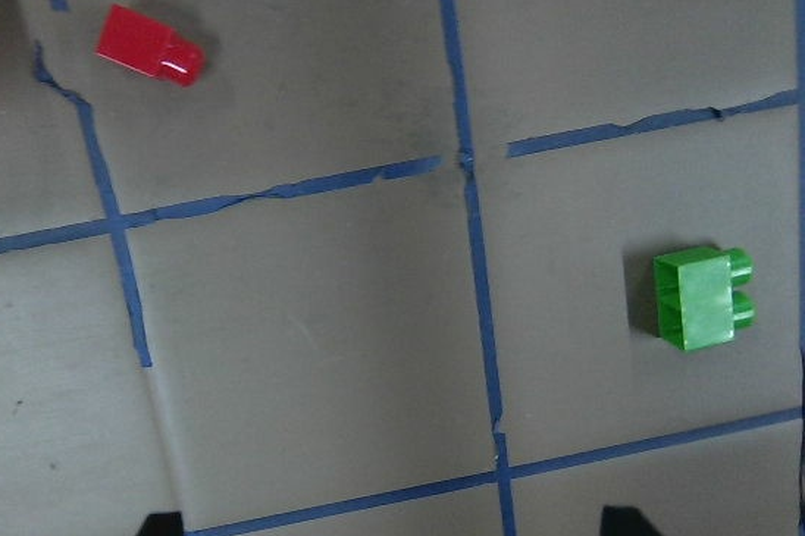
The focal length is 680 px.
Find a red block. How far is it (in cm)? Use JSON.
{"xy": [137, 40], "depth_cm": 40.3}
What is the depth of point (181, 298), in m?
0.465
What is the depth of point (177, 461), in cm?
49.3
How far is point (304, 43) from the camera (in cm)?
43.3
